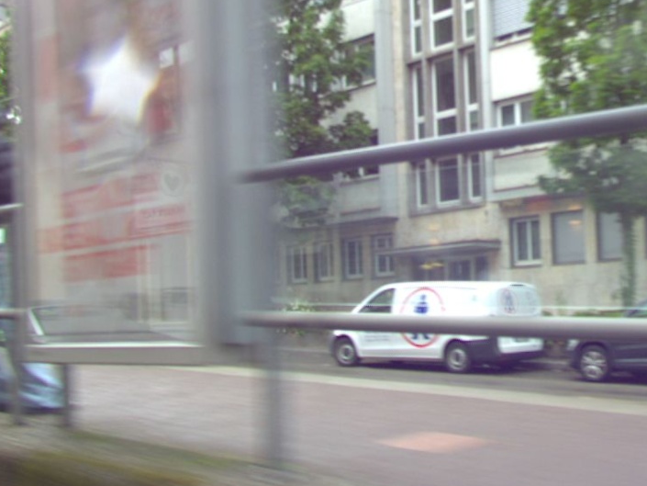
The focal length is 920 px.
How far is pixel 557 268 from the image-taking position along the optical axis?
194cm

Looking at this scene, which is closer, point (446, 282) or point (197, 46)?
point (446, 282)

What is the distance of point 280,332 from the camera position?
9.44 feet

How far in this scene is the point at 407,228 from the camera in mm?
2263

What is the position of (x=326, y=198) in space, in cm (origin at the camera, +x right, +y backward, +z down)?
(1, -248, -11)

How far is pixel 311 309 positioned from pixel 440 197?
45 centimetres

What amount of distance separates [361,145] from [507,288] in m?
0.61

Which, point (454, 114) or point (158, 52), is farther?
point (158, 52)

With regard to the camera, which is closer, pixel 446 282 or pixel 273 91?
pixel 446 282

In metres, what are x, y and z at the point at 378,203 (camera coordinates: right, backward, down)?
(0.15, -2.39, -0.10)

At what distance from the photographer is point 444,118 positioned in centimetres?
211

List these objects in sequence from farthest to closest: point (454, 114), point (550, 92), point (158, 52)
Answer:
point (158, 52) → point (454, 114) → point (550, 92)

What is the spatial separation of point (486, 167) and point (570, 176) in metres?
0.19

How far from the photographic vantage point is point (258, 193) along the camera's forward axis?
266 centimetres

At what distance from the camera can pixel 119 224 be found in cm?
330

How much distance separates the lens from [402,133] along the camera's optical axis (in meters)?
2.13

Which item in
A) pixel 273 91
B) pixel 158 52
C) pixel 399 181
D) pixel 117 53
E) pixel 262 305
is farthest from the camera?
pixel 117 53

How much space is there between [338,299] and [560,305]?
2.00 ft

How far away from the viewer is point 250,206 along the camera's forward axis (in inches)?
113

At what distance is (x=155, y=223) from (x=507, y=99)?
5.41 ft

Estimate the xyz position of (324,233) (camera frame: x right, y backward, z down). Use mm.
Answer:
(8, -2559, -24)

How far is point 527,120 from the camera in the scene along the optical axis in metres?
2.00

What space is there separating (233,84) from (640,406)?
927 cm
